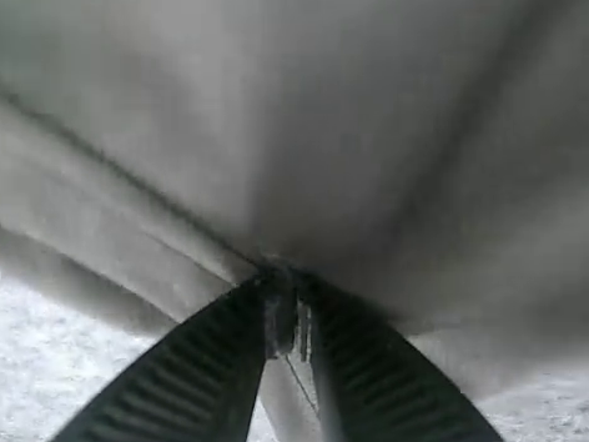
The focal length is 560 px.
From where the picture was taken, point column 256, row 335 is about 4.5 in away.
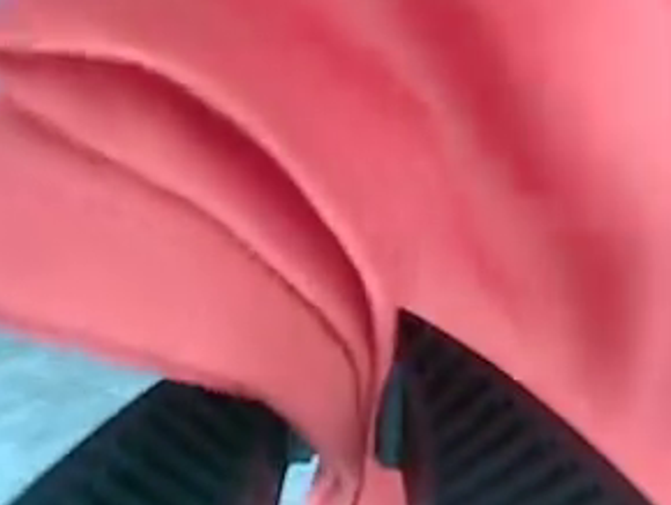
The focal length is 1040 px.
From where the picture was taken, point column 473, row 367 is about 4.6 in away.
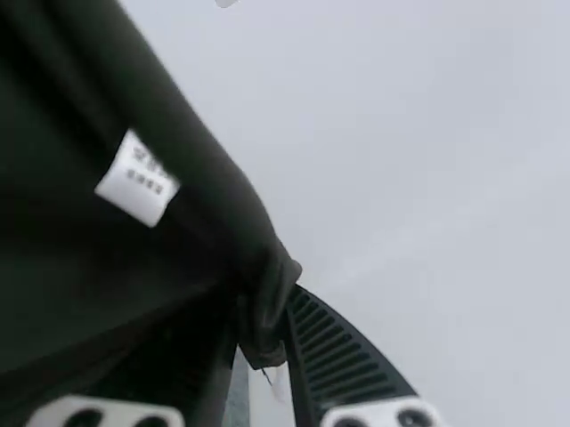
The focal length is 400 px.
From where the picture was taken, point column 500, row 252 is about 23.6 in away.
